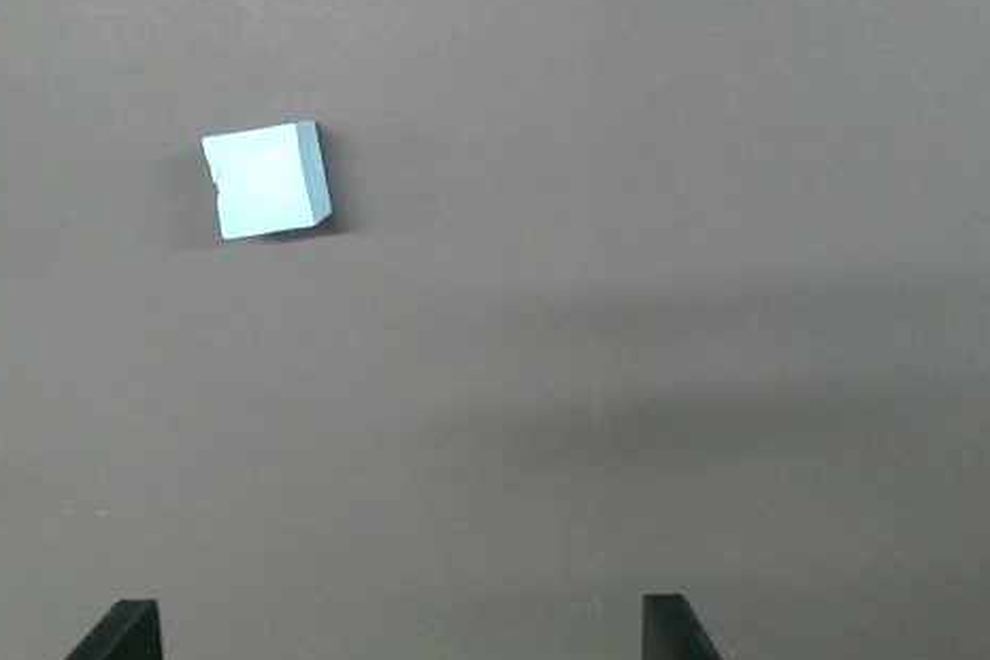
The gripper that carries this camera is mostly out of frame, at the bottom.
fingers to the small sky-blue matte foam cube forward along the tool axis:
13.5 inches
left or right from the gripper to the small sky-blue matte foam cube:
left
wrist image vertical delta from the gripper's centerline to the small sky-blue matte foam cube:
5.3 inches up
